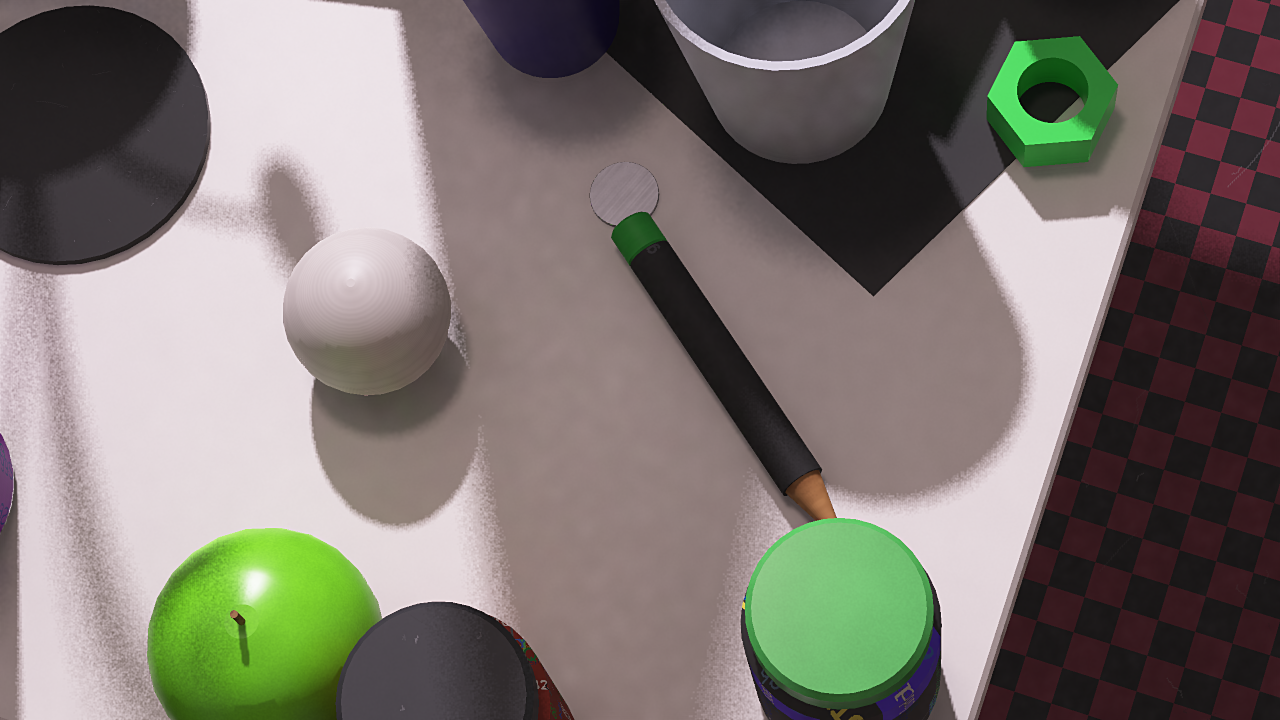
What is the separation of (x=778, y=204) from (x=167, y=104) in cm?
22.3

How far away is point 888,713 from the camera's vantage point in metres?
0.846

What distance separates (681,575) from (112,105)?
271mm

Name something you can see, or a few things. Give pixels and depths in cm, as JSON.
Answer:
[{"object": "nut", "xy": [1059, 68], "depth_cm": 96.9}, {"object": "jar", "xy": [842, 626], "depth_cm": 83.0}]

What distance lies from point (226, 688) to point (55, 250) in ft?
0.660

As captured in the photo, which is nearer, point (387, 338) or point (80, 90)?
point (387, 338)

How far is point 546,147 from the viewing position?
993mm

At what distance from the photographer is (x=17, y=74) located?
1018 mm

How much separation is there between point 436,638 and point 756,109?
0.692 ft

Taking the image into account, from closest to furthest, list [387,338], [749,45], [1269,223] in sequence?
[387,338]
[749,45]
[1269,223]

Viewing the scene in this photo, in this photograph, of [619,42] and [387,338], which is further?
[619,42]

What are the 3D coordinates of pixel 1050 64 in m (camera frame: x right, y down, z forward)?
(0.141, -0.102, 0.967)

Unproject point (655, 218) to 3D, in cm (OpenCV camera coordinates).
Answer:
(0.5, -4.9, 98.0)

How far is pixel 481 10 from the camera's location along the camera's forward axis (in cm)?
94.1

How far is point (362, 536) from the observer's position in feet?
3.131

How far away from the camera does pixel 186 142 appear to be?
100.3cm

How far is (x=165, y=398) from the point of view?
97.7 centimetres

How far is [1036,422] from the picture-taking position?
94.4 cm
